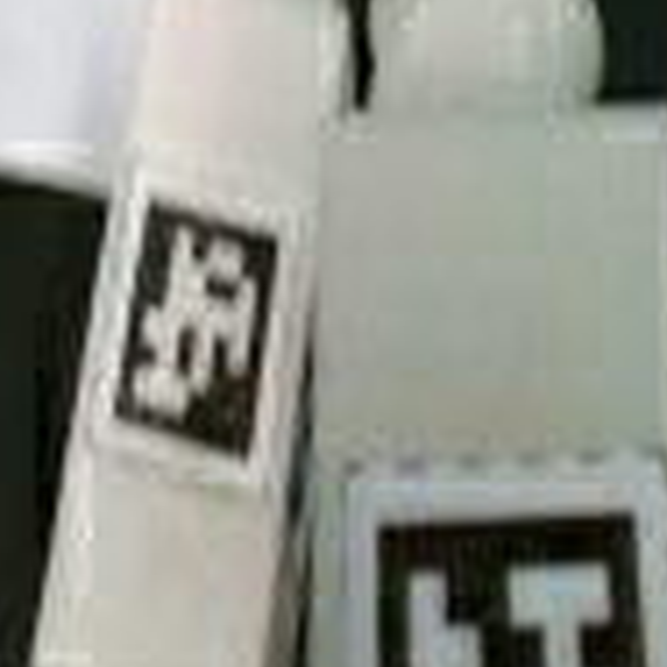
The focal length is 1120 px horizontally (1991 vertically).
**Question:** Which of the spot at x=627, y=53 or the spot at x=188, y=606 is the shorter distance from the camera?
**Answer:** the spot at x=188, y=606

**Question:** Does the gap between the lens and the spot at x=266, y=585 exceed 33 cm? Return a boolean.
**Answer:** false

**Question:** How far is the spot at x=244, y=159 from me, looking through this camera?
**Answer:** 16.1 cm

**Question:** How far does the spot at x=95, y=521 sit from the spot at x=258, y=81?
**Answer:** 4.2 cm

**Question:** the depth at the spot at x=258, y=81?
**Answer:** 16.3 cm

